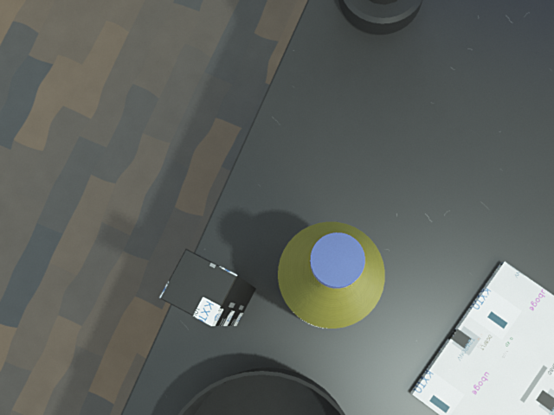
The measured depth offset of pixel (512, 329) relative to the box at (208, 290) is fifteen centimetres.
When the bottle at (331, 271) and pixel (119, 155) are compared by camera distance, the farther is pixel (119, 155).
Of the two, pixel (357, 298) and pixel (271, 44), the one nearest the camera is pixel (357, 298).
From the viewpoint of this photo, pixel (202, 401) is sixty-six centimetres away.
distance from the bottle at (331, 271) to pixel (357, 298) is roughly nine centimetres
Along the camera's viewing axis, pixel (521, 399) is sixty-five centimetres out.
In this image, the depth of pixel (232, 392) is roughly sixty-seven centimetres.
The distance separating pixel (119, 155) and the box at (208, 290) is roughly ninety-nine centimetres.
